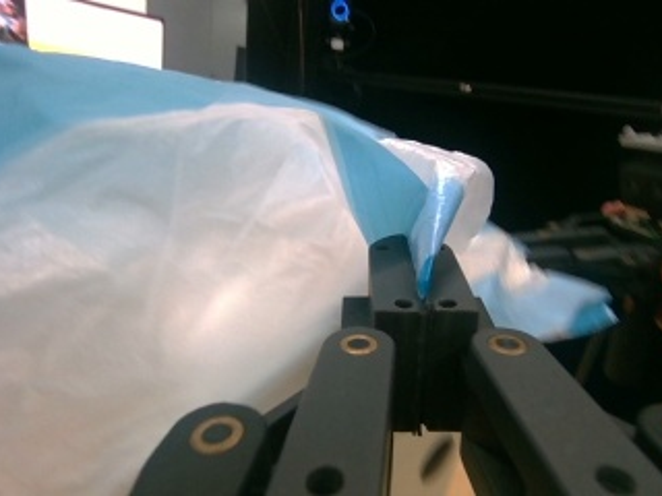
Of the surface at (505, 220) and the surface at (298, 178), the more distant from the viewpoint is the surface at (505, 220).
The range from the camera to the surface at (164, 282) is 5.5 inches.
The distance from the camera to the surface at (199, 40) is 175.1 inches.
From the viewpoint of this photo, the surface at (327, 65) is 59.4 inches away.
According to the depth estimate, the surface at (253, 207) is 6.0 inches from the camera.
